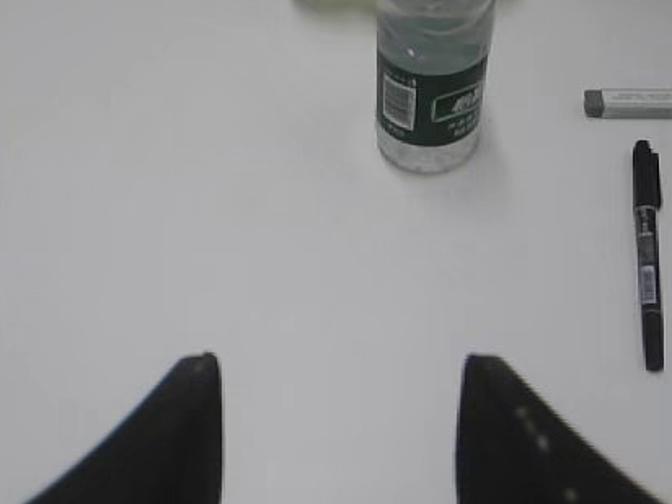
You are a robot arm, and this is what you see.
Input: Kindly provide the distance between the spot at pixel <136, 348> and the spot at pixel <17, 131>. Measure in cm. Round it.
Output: ~18 centimeters
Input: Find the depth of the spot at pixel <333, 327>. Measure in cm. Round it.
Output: 40 centimeters, roughly.
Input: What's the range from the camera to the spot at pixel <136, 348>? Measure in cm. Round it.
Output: 40 centimeters or so.
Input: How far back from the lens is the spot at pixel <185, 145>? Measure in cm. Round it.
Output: It's about 47 centimeters away.
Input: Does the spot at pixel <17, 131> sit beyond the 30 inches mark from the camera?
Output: no
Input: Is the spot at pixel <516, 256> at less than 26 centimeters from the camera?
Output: no
